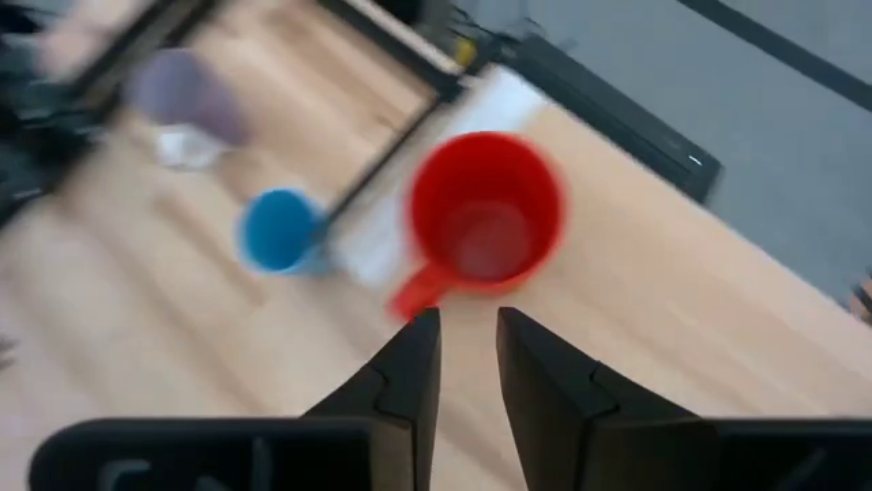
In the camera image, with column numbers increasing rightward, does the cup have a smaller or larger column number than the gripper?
smaller
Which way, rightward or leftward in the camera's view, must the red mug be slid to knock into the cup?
leftward
